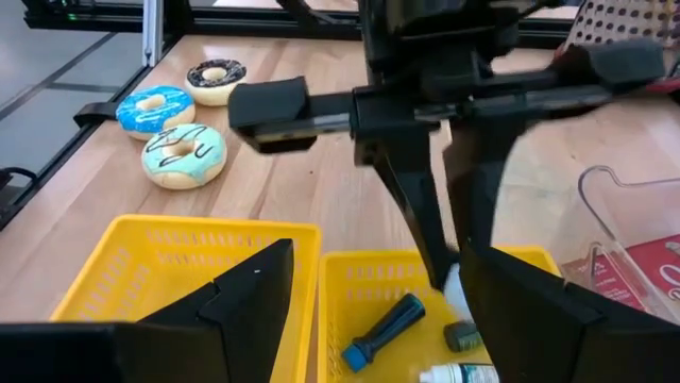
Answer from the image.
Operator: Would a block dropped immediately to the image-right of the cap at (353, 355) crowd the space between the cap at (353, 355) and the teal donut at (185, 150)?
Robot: No
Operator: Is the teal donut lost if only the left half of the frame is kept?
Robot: No
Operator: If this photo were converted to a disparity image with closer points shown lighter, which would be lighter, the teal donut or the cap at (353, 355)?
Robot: The cap
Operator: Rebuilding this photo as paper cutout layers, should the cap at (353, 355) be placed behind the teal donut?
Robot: No
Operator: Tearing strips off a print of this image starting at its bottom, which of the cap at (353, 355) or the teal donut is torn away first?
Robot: The cap
